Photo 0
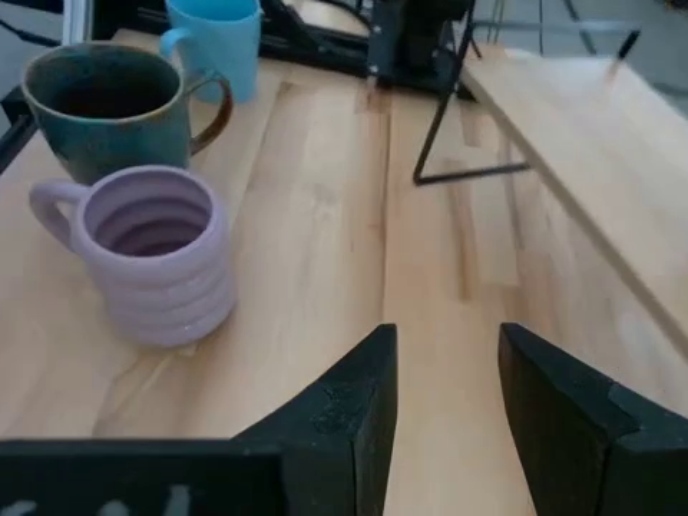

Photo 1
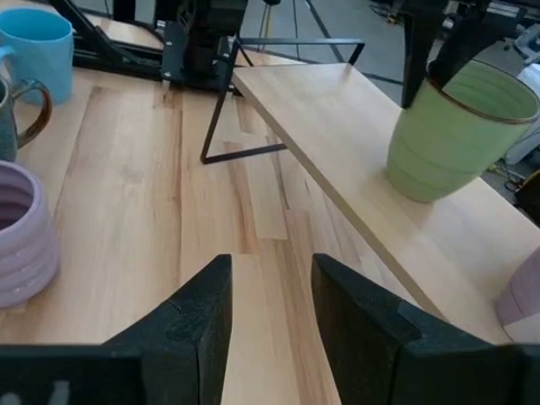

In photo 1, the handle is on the left.
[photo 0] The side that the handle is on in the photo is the left.
